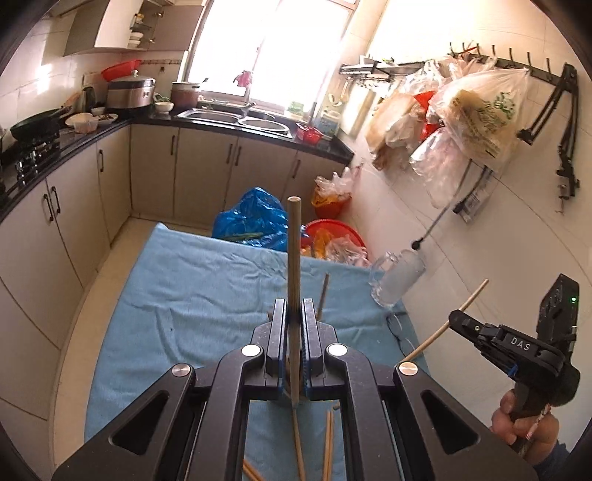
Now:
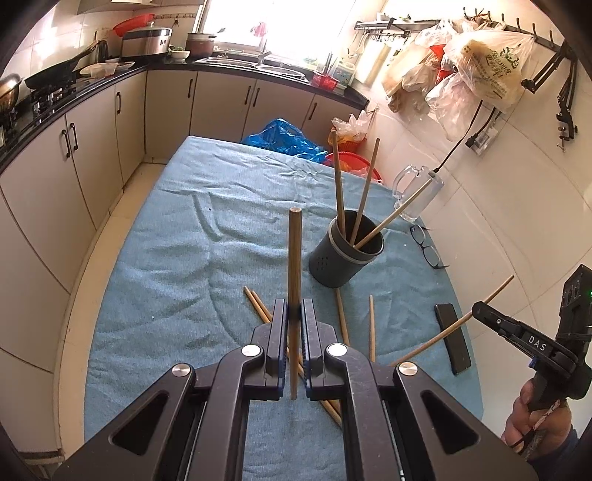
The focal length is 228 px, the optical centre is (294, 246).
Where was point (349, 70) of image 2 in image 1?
[334, 120]
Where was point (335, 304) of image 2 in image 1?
[291, 423]
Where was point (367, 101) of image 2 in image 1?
[352, 154]
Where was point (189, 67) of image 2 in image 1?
[171, 122]
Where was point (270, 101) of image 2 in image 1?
[253, 160]
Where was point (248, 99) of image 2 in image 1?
[230, 158]
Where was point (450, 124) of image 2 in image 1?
[436, 188]
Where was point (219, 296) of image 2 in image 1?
hidden
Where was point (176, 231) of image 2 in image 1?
[141, 354]
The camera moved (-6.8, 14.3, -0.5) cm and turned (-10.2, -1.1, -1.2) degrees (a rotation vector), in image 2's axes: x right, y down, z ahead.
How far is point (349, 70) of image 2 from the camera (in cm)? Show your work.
In image 1: (334, 120)
Lens distortion: too large to triangulate
Estimated depth ≈ 131.1 cm
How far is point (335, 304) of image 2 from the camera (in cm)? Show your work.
In image 1: (291, 423)
Lens distortion: too large to triangulate
Estimated depth ≈ 33.9 cm
